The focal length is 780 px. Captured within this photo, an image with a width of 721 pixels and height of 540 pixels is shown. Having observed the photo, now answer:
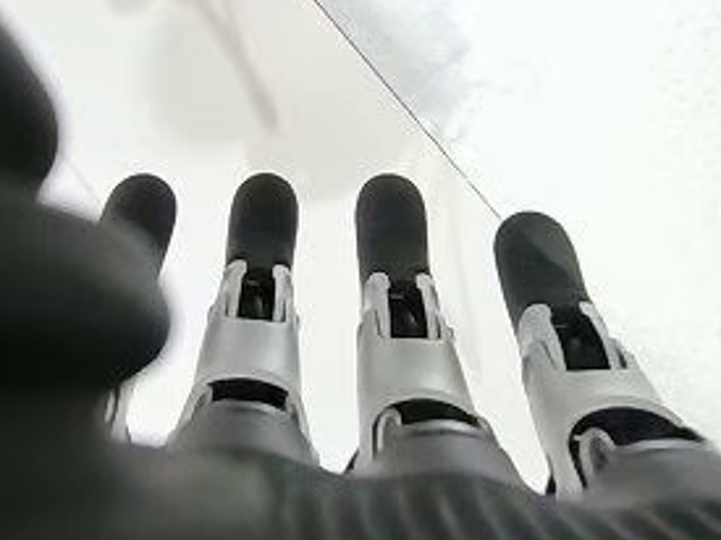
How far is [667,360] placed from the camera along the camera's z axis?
748 mm

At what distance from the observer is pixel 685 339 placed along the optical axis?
2.406ft

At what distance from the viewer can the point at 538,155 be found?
0.65m

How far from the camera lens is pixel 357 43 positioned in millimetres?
617

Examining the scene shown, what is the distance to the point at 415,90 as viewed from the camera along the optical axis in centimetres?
63.3

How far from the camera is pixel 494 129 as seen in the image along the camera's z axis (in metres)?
0.65

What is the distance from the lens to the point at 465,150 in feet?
2.15
